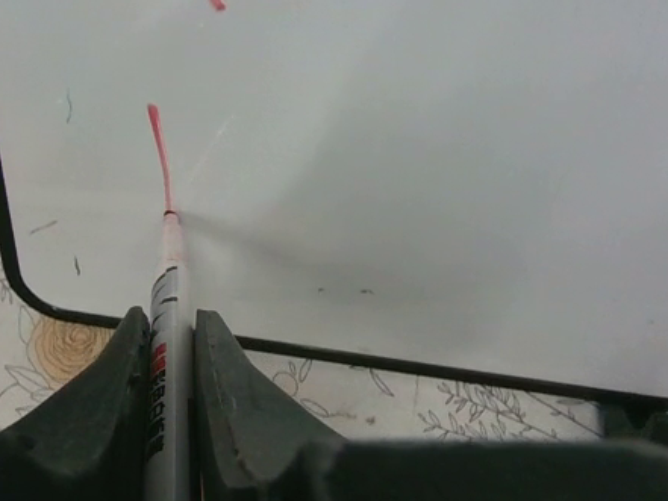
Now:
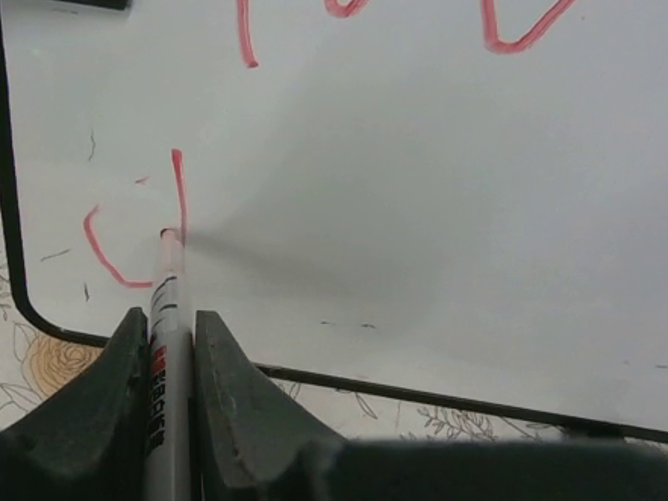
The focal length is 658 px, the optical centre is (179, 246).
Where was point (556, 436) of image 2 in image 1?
[590, 414]
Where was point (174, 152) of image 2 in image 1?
[150, 107]
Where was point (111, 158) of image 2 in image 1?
[94, 120]
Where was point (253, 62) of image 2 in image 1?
[221, 5]
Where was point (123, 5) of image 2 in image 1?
out of view
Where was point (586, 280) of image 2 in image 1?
[604, 231]
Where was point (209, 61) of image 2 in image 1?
[182, 9]
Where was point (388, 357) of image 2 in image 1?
[397, 326]
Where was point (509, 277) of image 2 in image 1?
[519, 231]
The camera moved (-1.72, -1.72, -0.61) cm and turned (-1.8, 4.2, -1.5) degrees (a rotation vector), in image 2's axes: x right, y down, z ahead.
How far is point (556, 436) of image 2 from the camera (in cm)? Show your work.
Same point in image 1: (590, 414)
Lens distortion: small
Corrected for the turn = (590, 414) rotated by (1.8, -4.2, 1.5) degrees = (519, 395)
Disparity in y = 395 - 436 = -41 px
Pixels from centre = 395 - 246 = 149 px
Depth = (focal length × move down - pixels from centre × move ahead) / disparity = (658 × (-1.72) - 149 × (-0.61)) / (-41) = (-1131.76 - (-90.89)) / (-41) = -1040.87 / (-41) = 25.4 cm
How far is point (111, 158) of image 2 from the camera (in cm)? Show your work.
Same point in image 1: (94, 120)
Lens distortion: small
Corrected for the turn = (94, 120) rotated by (1.8, -4.2, 1.5) degrees = (47, 94)
Disparity in x = 47 - 111 = -64 px
Pixels from centre = 47 - 179 = -132 px
Depth = (focal length × move right - pixels from centre × move ahead) / disparity = (658 × (-1.72) - (-132) × (-0.61)) / (-64) = (-1131.76 - 80.52) / (-64) = -1212.28 / (-64) = 18.9 cm
